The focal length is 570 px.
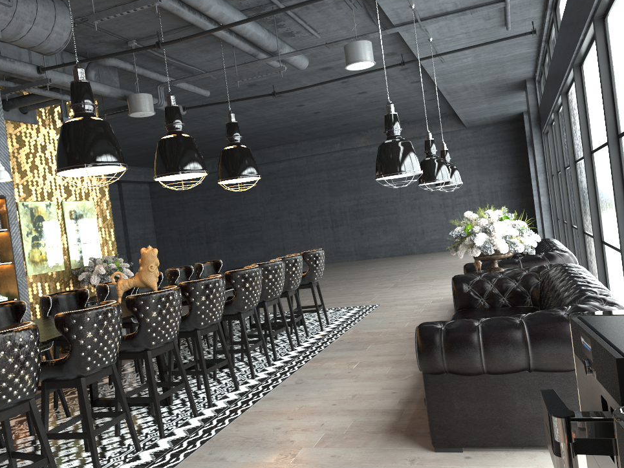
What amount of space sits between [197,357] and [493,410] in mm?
3059

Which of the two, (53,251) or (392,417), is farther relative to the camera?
(53,251)

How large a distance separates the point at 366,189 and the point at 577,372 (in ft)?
60.8

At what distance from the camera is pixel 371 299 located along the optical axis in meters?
10.1

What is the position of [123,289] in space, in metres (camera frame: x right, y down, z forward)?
(-1.84, 0.54, 5.58)

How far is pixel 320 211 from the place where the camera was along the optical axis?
20.1m

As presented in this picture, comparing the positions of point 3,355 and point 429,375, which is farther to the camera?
point 429,375

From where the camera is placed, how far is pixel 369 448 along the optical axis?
143 inches

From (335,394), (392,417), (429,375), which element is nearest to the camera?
(429,375)

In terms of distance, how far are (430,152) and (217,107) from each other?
7493 millimetres

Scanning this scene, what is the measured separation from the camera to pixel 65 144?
16.2 ft

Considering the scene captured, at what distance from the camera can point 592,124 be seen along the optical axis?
5.32 m

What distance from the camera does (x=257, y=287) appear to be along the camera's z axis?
19.0 ft

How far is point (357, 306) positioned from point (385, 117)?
5362 mm

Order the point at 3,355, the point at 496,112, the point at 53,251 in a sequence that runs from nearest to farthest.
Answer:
the point at 3,355 < the point at 53,251 < the point at 496,112

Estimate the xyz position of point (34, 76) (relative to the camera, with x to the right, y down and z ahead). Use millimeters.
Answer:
(-3211, -1823, 6645)

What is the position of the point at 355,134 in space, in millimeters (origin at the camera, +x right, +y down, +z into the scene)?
(1459, -3363, 19296)

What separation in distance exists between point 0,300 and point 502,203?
14.7 metres

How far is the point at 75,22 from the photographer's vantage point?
7.20m

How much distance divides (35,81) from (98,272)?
3216mm

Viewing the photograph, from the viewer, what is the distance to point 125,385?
6085mm

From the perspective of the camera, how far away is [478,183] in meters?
18.2

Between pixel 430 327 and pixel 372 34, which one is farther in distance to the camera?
pixel 372 34
